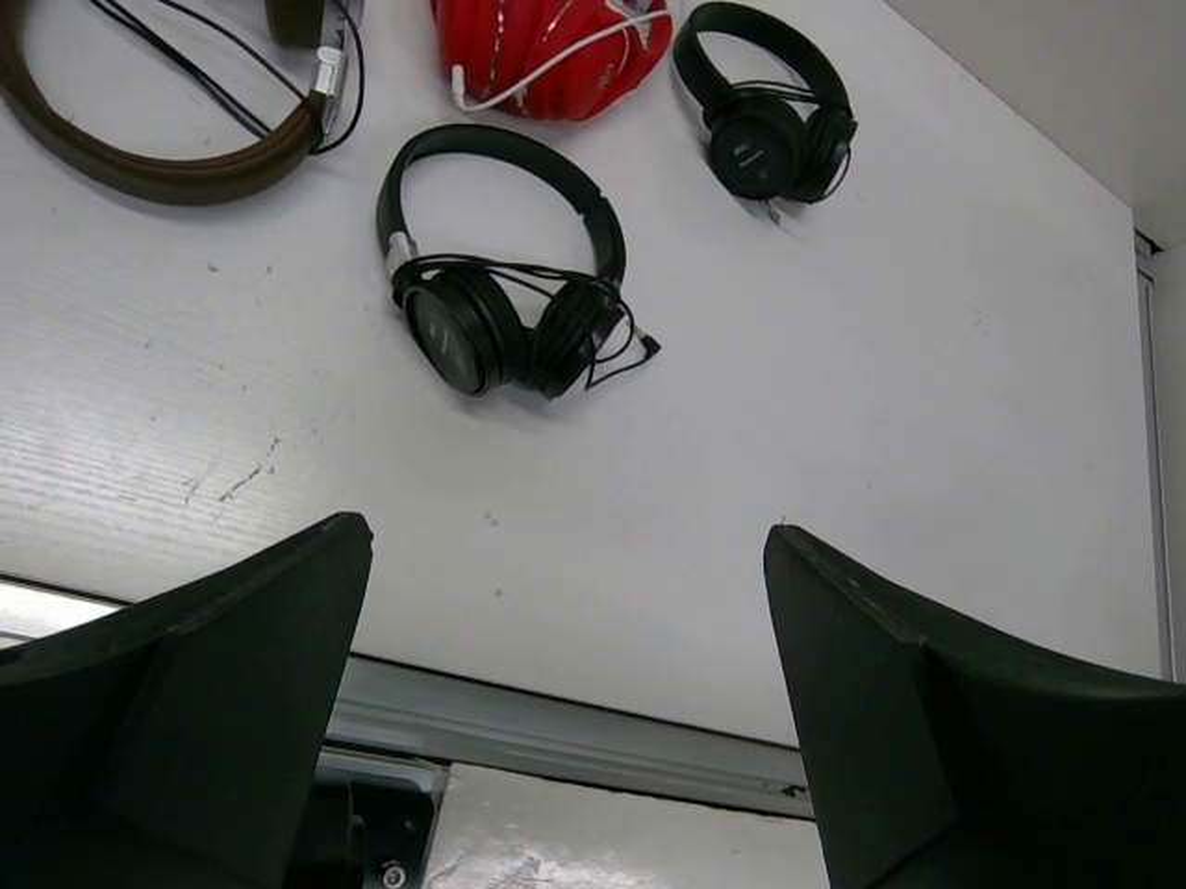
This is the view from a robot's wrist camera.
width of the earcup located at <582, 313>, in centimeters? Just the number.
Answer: 3.5
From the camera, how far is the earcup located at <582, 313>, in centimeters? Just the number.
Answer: 37.9
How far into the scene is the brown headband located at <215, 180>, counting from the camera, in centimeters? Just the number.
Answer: 34.1
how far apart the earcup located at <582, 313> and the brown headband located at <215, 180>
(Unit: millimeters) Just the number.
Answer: 186
